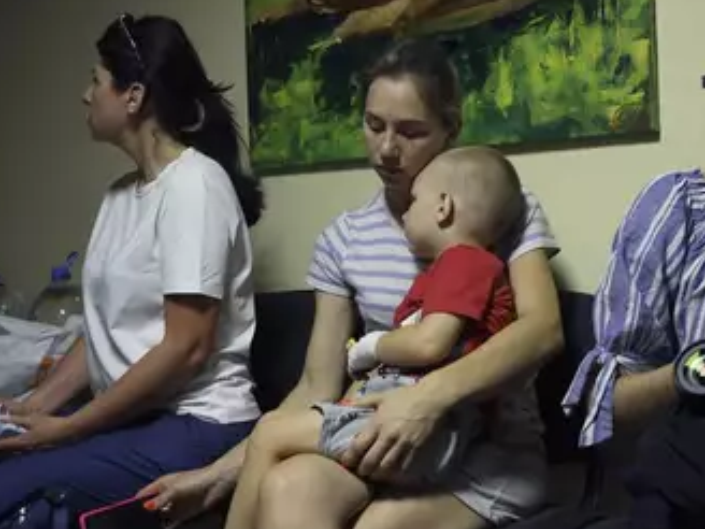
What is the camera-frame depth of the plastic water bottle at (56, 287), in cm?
313.3
